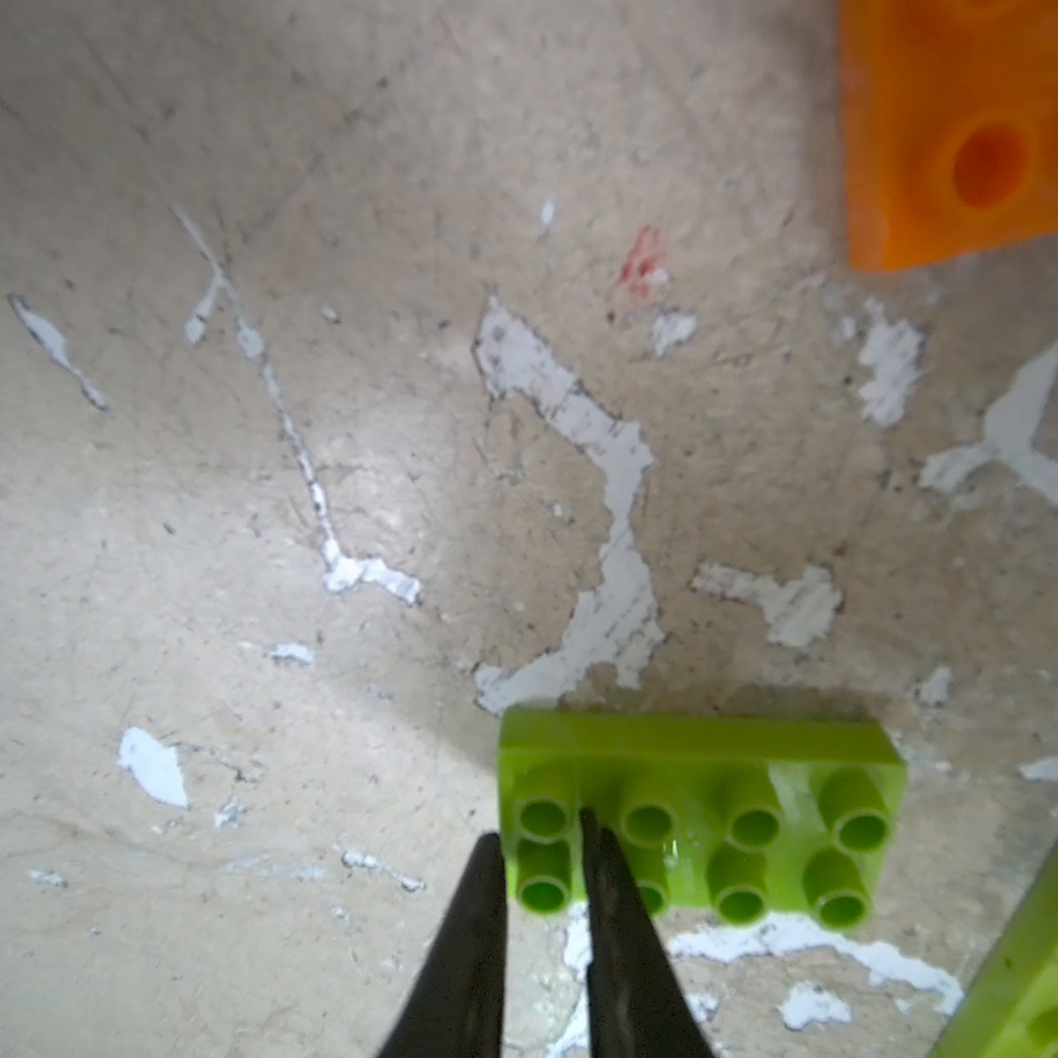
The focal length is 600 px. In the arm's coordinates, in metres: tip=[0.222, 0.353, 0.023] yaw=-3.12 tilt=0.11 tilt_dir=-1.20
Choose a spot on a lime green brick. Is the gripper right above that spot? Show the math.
Lime green brick: at (699, 816)
Where the gripper would land: (544, 866)
Gap right in the image ≈ 0.024 m
Gap up in the image ≈ 0.007 m
Image right, in the arm's axes = (cos(yaw), sin(yaw)) = (cos(-3.12), sin(-3.12)) = (-1.000, -0.022)
Image up, in the arm's axes = (-sin(yaw), cos(yaw)) = (0.022, -1.000)
Move = gap right * image right + gap up * image up = 0.024 * (-1.000, -0.022) + 0.007 * (0.022, -1.000) = (-0.024, -0.008) m
New position = tip + move = (0.222, 0.353) + (-0.024, -0.008) = (0.198, 0.345) m
Length of the move = sqrt((-0.024)^2 + (-0.008)^2) = 0.025 m
Lined up (within 0.02 m)? 0.025 >= 0.02, so no
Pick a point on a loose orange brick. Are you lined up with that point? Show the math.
Loose orange brick: at (1026, 118)
Where the gripper would land: (544, 866)
Gap right in the image ≈ 0.047 m
Gap up in the image ≈ 0.095 m
Image right, in the arm's axes = (cos(yaw), sin(yaw)) = (cos(-3.12), sin(-3.12)) = (-1.000, -0.022)
Image up, in the arm's axes = (-sin(yaw), cos(yaw)) = (0.022, -1.000)
Move = gap right * image right + gap up * image up = 0.047 * (-1.000, -0.022) + 0.095 * (0.022, -1.000) = (-0.045, -0.096) m
New position = tip + move = (0.222, 0.353) + (-0.045, -0.096) = (0.177, 0.257) m
Length of the move = sqrt((-0.045)^2 + (-0.096)^2) = 0.106 m
Lined up (within 0.02 m)? 0.106 >= 0.02, so no
